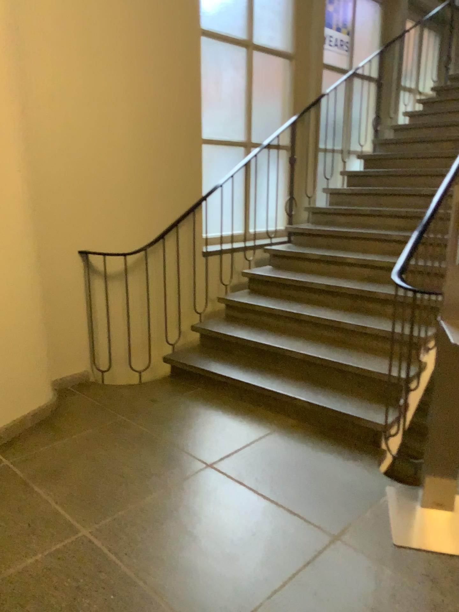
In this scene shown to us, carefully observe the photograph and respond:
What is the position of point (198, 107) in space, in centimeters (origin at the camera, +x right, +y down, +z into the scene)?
(-23, -147, 385)

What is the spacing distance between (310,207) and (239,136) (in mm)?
943

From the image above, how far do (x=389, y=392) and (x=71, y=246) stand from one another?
2.17m

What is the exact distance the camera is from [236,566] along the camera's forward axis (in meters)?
1.82

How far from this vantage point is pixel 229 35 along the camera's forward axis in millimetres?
4258

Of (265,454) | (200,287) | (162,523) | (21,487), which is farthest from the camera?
(200,287)

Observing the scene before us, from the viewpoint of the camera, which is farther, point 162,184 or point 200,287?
point 200,287

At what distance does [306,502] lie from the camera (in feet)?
7.21

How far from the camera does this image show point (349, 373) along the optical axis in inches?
122

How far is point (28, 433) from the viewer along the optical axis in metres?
2.74

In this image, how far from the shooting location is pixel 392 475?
2.40 meters

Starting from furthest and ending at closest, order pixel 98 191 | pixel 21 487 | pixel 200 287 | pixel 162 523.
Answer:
pixel 200 287 > pixel 98 191 > pixel 21 487 > pixel 162 523

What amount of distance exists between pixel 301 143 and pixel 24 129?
2.65m

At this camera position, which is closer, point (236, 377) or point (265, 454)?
point (265, 454)

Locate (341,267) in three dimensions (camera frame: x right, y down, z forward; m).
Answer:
(0.90, -0.25, 4.00)

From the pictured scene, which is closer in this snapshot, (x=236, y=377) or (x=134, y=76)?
(x=236, y=377)

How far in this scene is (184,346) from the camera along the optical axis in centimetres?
372

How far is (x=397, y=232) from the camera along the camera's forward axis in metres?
4.22

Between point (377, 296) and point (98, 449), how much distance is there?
2.15m

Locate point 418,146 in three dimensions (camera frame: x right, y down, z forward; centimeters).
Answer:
(181, -147, 481)

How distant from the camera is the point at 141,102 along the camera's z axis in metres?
3.48

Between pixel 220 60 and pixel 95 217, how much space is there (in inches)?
72.4

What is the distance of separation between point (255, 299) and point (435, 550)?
2.31m
